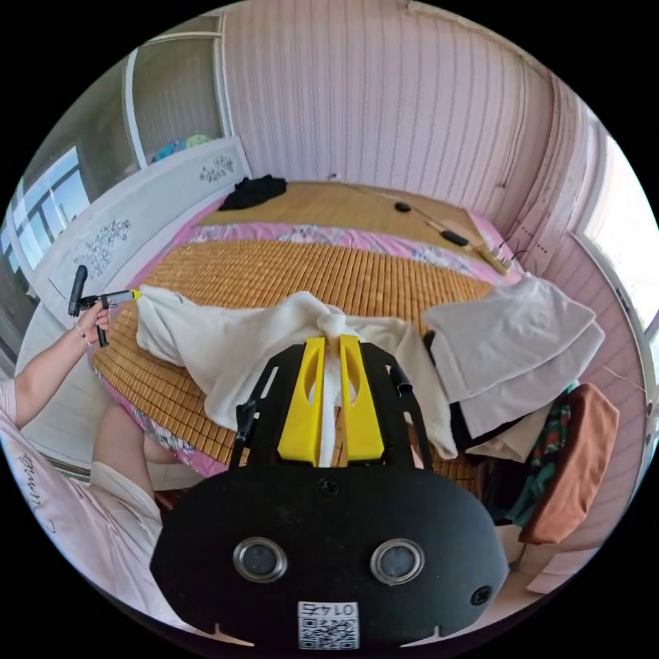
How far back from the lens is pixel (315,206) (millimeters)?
It's 1020 millimetres away.
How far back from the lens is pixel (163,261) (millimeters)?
It's 796 millimetres away.
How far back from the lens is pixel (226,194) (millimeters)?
It's 1217 millimetres away.
